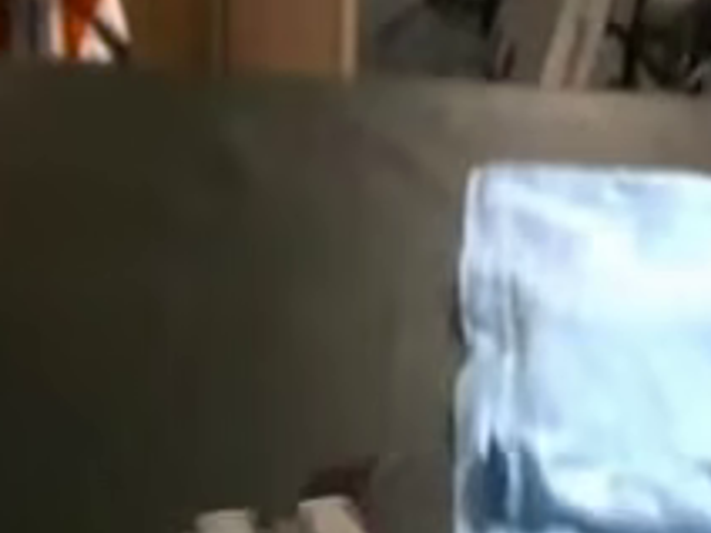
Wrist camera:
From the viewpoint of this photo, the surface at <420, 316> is 0.344 meters away.
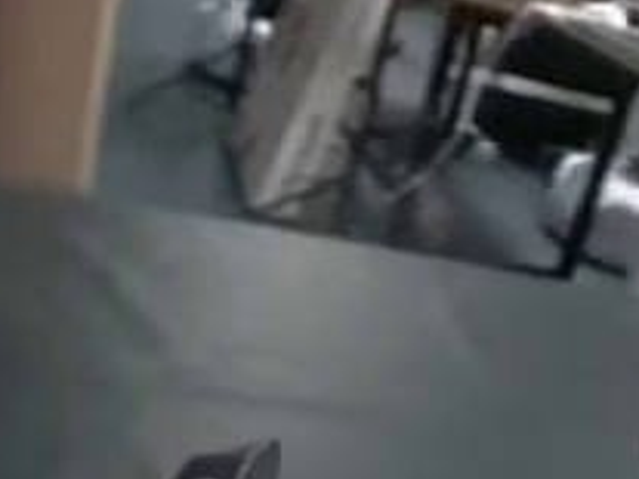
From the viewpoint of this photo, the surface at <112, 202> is 0.612 meters away.
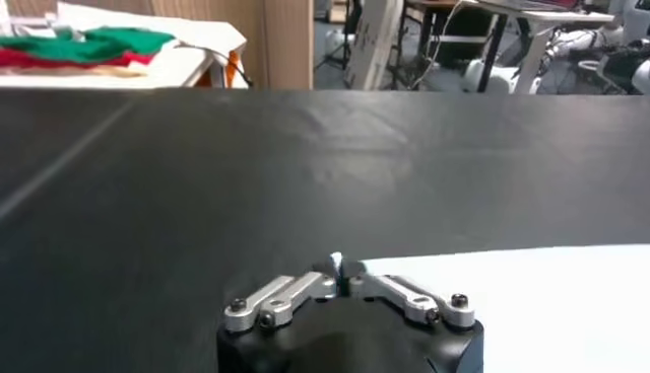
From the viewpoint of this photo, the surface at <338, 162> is 0.350 meters away.
